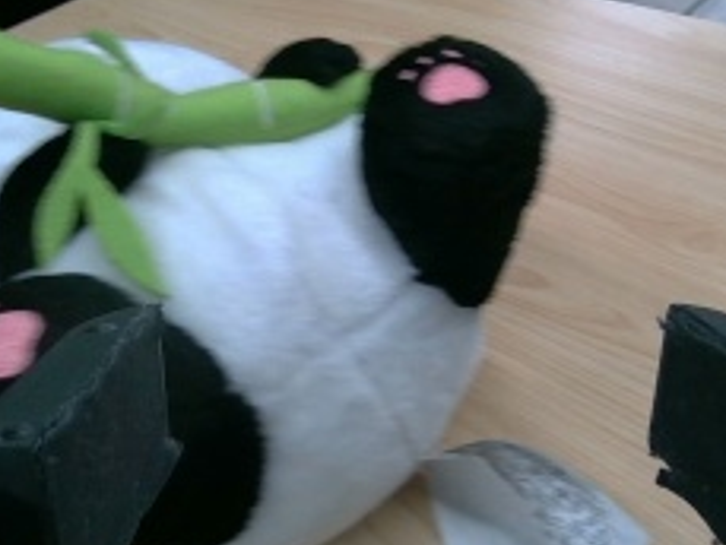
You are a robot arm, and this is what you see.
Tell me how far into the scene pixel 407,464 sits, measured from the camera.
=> Approximately 18.7 cm.
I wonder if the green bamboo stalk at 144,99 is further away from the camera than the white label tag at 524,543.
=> no
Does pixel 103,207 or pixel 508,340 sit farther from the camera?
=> Pixel 508,340 sits farther back.
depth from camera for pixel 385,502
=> Its depth is about 21.9 cm.
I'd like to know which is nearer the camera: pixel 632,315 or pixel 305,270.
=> Pixel 305,270, I think.
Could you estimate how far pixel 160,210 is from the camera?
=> It's roughly 16.4 cm from the lens.
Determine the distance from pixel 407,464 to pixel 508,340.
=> Straight line: 9.0 cm.
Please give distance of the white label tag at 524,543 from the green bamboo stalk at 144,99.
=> They're about 16.4 cm apart.
